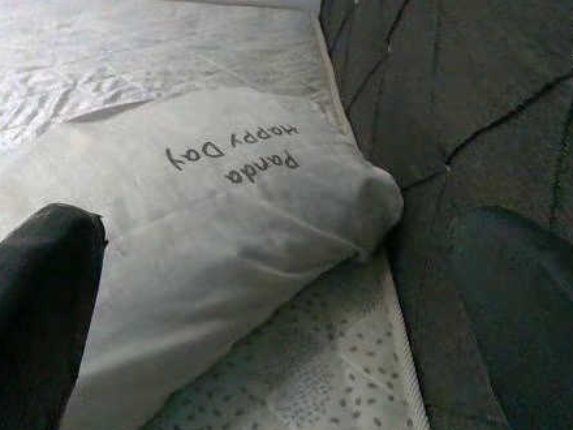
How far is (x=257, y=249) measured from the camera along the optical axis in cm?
47.8

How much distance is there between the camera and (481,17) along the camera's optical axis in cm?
46.4

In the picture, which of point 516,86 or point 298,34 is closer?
point 516,86

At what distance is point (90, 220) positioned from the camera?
0.305 feet

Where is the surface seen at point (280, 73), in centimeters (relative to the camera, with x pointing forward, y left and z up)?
(105.8, 1.2, 28.2)

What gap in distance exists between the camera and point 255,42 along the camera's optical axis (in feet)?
3.833

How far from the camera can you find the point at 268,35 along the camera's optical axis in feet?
3.944

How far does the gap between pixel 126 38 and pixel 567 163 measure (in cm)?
98.8

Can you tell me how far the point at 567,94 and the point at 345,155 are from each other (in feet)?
0.921

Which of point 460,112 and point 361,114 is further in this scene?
point 361,114

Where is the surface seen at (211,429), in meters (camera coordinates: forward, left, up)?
(0.467, 0.066, -0.186)

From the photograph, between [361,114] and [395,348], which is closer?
[395,348]

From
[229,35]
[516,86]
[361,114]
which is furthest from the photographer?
[229,35]

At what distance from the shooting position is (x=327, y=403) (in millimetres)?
504

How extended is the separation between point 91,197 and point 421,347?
0.345m

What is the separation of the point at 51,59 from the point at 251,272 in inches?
30.07

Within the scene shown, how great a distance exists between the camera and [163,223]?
0.440 m

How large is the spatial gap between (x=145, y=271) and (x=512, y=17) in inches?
13.48

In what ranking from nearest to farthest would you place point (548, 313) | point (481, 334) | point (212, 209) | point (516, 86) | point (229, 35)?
point (548, 313), point (481, 334), point (516, 86), point (212, 209), point (229, 35)

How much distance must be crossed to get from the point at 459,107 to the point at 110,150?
32.3 centimetres

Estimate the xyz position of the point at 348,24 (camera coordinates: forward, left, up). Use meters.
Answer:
(0.981, -0.114, 0.352)

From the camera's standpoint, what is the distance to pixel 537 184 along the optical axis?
36.6 cm

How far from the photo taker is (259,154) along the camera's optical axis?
1.751ft
